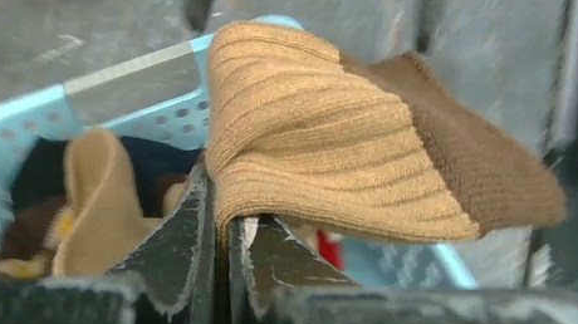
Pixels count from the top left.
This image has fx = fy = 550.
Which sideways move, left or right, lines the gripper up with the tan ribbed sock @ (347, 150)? Right
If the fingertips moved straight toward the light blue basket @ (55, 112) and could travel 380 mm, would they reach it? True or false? True
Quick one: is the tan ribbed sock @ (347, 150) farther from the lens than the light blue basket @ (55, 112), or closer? Closer
